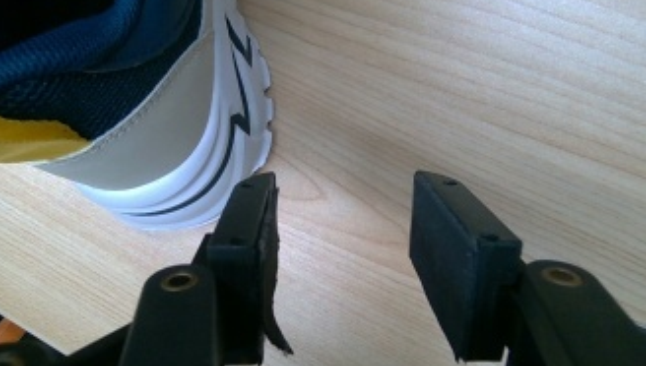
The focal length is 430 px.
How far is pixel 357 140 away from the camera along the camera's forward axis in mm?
172

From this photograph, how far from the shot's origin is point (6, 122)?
0.274ft

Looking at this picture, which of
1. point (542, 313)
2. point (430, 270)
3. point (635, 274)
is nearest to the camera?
point (542, 313)

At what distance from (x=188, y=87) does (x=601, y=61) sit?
0.15 meters

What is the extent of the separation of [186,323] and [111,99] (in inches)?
2.54

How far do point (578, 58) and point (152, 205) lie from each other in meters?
0.16

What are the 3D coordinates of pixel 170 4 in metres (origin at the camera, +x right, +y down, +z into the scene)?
(-0.040, -0.046, 0.109)

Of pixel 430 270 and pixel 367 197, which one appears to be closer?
pixel 430 270

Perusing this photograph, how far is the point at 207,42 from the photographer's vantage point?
13.1 cm

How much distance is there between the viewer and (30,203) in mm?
196

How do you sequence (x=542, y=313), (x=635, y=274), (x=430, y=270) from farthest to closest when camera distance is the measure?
(x=635, y=274), (x=430, y=270), (x=542, y=313)

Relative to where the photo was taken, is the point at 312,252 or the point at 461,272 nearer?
the point at 461,272

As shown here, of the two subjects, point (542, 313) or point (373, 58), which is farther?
point (373, 58)

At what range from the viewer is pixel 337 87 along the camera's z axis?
173 mm

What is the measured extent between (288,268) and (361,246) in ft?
0.10

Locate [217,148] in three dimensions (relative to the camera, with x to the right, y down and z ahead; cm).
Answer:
(-3.6, -1.2, 14.6)

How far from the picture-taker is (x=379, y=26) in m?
0.17

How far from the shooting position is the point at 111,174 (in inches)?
4.87

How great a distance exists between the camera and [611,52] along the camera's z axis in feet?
0.52

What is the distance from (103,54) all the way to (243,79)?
6.8 centimetres

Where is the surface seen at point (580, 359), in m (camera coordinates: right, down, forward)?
(0.032, 0.022, 0.054)

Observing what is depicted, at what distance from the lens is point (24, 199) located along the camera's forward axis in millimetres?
196

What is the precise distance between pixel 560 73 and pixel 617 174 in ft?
0.14
